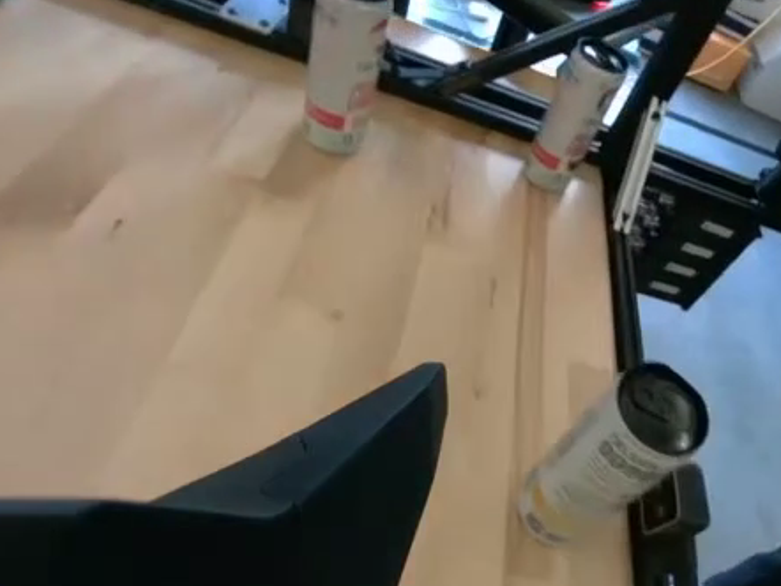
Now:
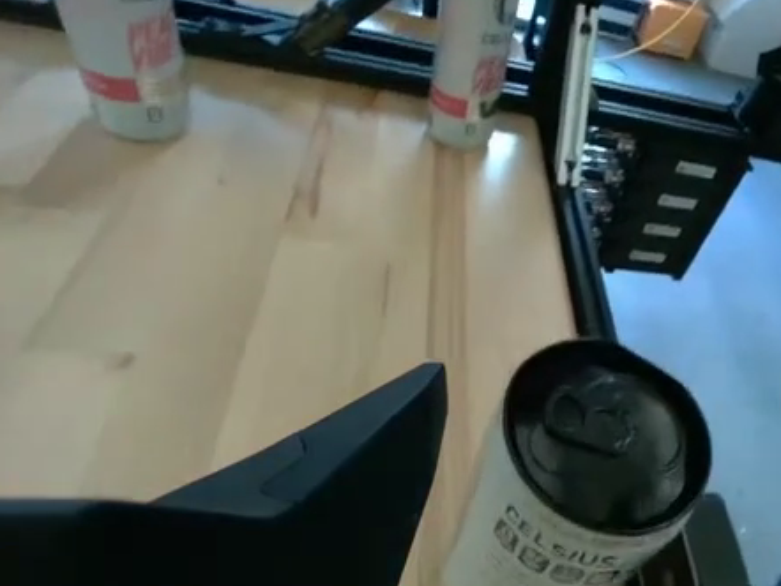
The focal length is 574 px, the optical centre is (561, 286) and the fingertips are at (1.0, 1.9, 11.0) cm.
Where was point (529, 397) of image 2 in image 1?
[627, 387]
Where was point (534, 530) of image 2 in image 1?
[623, 446]
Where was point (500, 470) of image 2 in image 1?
[611, 414]
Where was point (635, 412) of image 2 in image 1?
[675, 403]
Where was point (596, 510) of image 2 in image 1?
[651, 441]
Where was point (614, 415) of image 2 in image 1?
[666, 402]
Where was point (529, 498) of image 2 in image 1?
[624, 429]
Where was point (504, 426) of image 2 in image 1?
[617, 393]
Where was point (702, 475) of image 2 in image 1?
[701, 438]
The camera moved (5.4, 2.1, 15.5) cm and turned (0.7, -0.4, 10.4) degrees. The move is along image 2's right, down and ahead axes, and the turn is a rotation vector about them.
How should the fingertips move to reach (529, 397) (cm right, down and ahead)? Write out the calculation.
Same point in image 1: (627, 387)
Lens distortion: small
Without the rotation = (627, 387) rotated by (-0.7, 0.4, -10.4) degrees = (649, 380)
Disparity in x = 649 - 529 = 120 px
Pixels from centre = 649 - 561 = 88 px
Depth = (focal length · move right - pixels from centre · move ahead) / disparity = (574 · 5.4 - 88 · 15.5) / 120 = (3099.6 - 1364) / 120 = 1735.6 / 120 = 14.5 cm
Right of the camera = (x - centre x) · depth / focal length = (529 - 561) · 14.5 / 574 = -0.8 cm
Down from the camera = (y - centre y) · depth / focal length = (397 - 286) · 14.5 / 574 = 2.8 cm
From the fingertips = (right, down, depth) - fingertips = (-0.8, 2.8, 14.5) - (1.0, 1.9, 11.0) = (-1.8, 0.9, 3.5) cm
Between the fingers? no
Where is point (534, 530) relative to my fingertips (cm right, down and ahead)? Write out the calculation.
Same point in image 1: (623, 446)
Lens distortion: small
Without the rotation = (623, 446) rotated by (-0.7, 0.4, -10.4) degrees = (656, 439)
Disparity in x = 656 - 534 = 122 px
Pixels from centre = 656 - 561 = 95 px
Depth = (focal length · move right - pixels from centre · move ahead) / disparity = (574 · 5.4 - 95 · 15.5) / 122 = (3099.6 - 1472.5) / 122 = 1627.1 / 122 = 13.3 cm
Right of the camera = (x - centre x) · depth / focal length = (534 - 561) · 13.3 / 574 = -0.6 cm
Down from the camera = (y - centre y) · depth / focal length = (530 - 286) · 13.3 / 574 = 5.7 cm
From the fingertips = (right, down, depth) - fingertips = (-0.6, 5.7, 13.3) - (1.0, 1.9, 11.0) = (-1.6, 3.8, 2.3) cm
Between the fingers? no
